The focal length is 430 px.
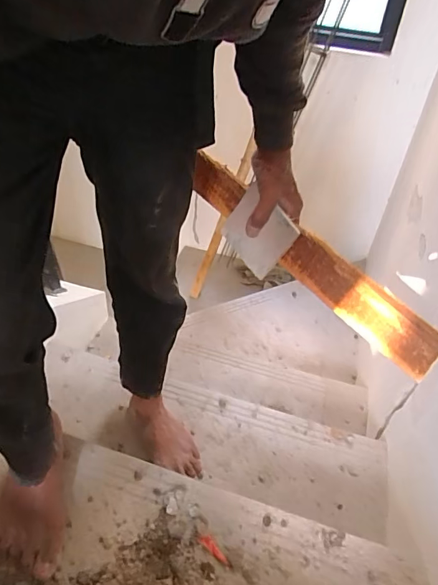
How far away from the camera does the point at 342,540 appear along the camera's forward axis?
0.614 metres

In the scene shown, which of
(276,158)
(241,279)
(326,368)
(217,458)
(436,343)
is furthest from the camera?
(241,279)

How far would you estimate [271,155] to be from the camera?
56.4 centimetres

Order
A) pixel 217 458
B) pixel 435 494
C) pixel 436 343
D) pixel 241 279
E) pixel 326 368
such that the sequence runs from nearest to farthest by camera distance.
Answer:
pixel 436 343 < pixel 435 494 < pixel 217 458 < pixel 326 368 < pixel 241 279

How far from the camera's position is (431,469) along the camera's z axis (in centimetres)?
67.0

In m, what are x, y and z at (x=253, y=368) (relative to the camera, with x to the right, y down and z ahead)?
(0.104, 0.228, 1.279)

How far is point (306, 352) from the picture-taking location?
1.585 meters

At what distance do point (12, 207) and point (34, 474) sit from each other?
362 mm

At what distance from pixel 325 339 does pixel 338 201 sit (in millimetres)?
565

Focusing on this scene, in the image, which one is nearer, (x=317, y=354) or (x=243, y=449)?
(x=243, y=449)

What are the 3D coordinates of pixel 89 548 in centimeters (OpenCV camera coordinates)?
(-17.9, 35.3, 59.0)

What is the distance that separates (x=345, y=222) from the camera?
1.780 meters

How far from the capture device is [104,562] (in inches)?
22.69

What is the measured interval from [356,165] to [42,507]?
1.576m

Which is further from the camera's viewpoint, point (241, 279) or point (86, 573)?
point (241, 279)

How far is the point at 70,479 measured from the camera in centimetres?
65.7

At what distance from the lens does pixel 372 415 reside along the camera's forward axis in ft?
3.630

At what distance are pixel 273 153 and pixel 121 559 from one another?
0.581 metres

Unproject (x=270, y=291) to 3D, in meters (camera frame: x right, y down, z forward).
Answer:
(0.214, -0.004, 1.789)

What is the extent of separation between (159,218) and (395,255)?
3.209ft

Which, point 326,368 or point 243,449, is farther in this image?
point 326,368

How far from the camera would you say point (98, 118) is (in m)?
0.439

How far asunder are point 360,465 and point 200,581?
0.448m
